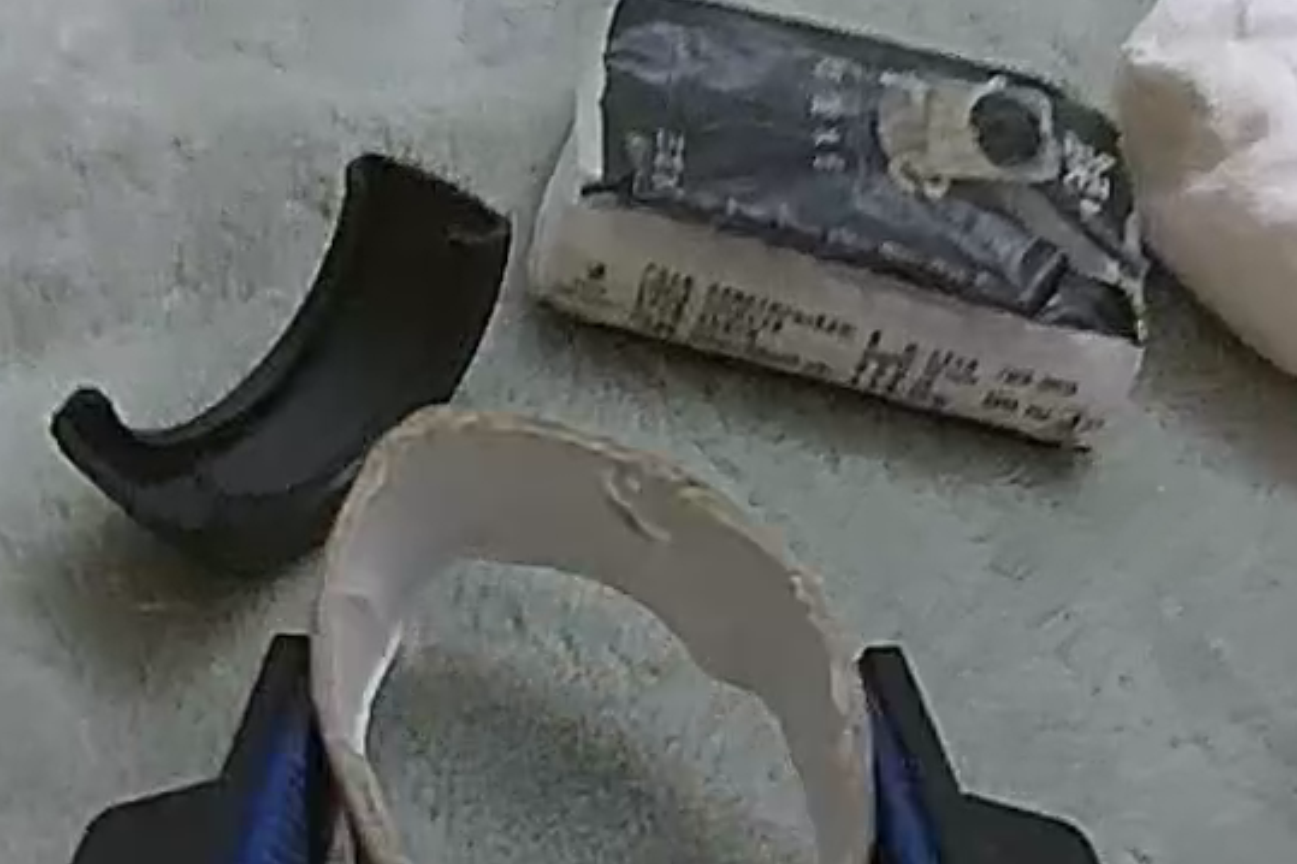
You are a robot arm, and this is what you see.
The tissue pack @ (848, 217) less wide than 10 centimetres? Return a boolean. true
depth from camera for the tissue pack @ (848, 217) ~16.8 centimetres
